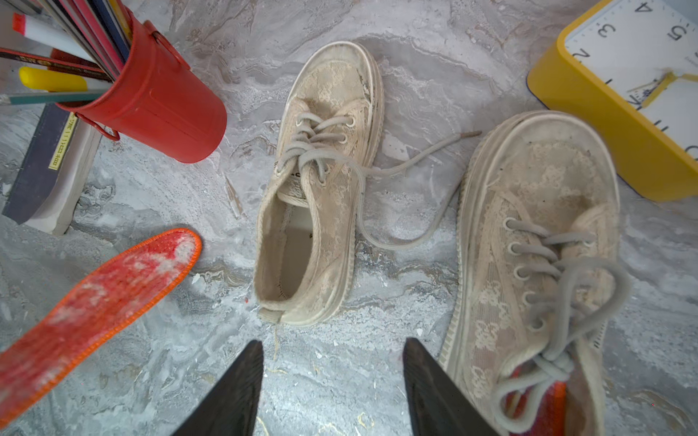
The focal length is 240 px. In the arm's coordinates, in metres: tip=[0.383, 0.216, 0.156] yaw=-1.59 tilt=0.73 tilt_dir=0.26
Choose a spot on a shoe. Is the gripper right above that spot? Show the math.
Shoe: at (544, 286)
Going straight down, the gripper lands at: (372, 308)
Error right in the picture ≈ 0.110 m
Error up in the picture ≈ 0.023 m
Picture right, in the arm's axes = (cos(yaw), sin(yaw)) = (cos(-1.59), sin(-1.59)) = (-0.019, -1.000)
Picture up, in the arm's axes = (-sin(yaw), cos(yaw)) = (1.000, -0.019)
Move = error right × picture right + error up × picture up = 0.110 × (-0.019, -1.000) + 0.023 × (1.000, -0.019) = (0.021, -0.110) m
Goal = tip + move = (0.383, 0.216) + (0.021, -0.110) = (0.404, 0.106) m
Distance to move = √(0.021² + (-0.110)²) = 0.112 m
Lined up (within 0.02 m)? 0.112 ≥ 0.02, so no
